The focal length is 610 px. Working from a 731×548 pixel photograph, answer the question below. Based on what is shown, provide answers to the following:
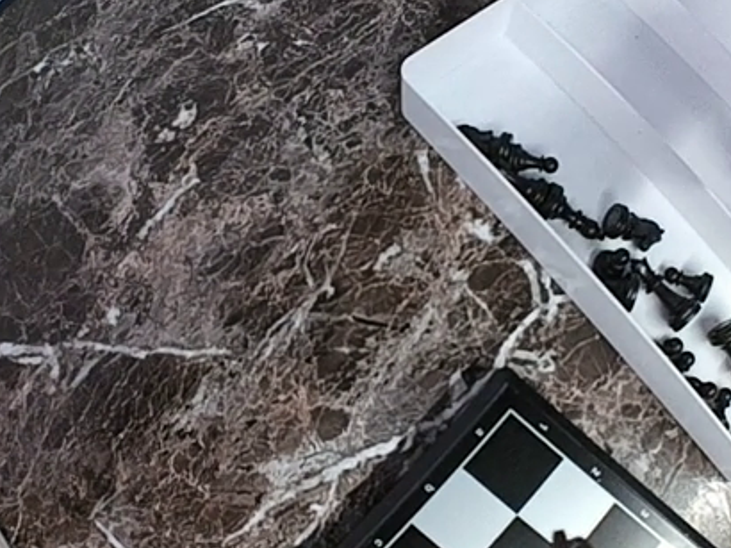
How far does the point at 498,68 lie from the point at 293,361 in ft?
0.599

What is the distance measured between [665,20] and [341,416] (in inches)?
11.46

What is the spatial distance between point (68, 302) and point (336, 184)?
0.148 m

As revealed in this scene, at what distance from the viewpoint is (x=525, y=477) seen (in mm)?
244

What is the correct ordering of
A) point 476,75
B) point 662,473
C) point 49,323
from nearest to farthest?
point 662,473, point 49,323, point 476,75

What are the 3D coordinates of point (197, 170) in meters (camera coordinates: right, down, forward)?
(-0.086, -0.051, 0.300)

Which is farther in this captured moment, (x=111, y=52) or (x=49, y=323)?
(x=111, y=52)

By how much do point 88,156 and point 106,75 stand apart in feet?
0.165

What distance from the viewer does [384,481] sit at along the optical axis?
0.859 feet

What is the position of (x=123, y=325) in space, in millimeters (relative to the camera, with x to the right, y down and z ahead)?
(-117, 26, 282)

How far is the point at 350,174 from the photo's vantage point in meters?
0.298

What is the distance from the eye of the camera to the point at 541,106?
301 millimetres

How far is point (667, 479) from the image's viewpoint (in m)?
0.256

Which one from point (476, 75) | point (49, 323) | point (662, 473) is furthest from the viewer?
point (476, 75)

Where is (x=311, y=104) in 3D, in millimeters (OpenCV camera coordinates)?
(-29, -87, 308)

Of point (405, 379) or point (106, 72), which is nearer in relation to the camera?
point (405, 379)

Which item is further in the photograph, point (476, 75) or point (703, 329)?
point (476, 75)

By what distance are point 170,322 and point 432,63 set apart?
179mm

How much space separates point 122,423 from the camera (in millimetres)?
270

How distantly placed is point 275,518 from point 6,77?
0.969 ft

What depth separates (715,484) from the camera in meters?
0.254

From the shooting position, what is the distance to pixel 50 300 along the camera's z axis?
0.936 feet

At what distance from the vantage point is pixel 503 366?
0.259 metres
